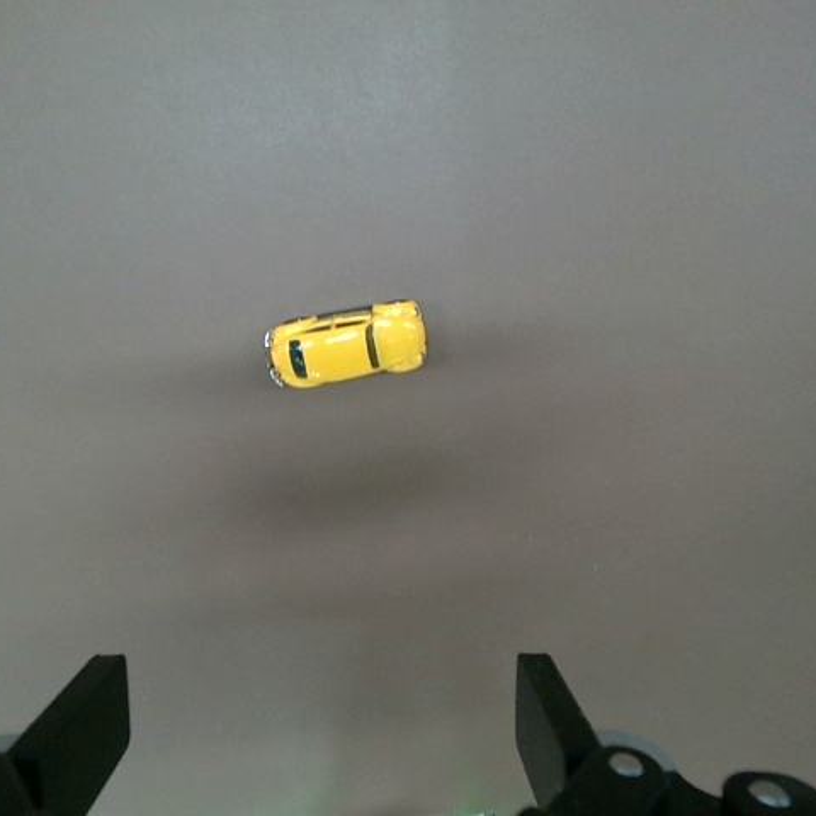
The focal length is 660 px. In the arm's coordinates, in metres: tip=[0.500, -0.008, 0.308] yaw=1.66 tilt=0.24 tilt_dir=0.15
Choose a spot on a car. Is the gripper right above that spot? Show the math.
Car: at (345, 345)
Where the gripper would land: (342, 369)
Gap right in the image ≈ 0.003 m
Gap up in the image ≈ 0.017 m
Image right, in the arm's axes = (cos(yaw), sin(yaw)) = (cos(1.66), sin(1.66)) = (-0.089, 0.996)
Image up, in the arm's axes = (-sin(yaw), cos(yaw)) = (-0.996, -0.089)
Move = gap right · image right + gap up · image up = 0.003 · (-0.089, 0.996) + 0.017 · (-0.996, -0.089) = (-0.017, 0.001) m
Target = tip + move = (0.500, -0.008) + (-0.017, 0.001) = (0.483, -0.007) m
Distance to move = √((-0.017)² + 0.001²) = 0.017 m
Lined up (within 0.02 m)? 0.017 < 0.02, so yes
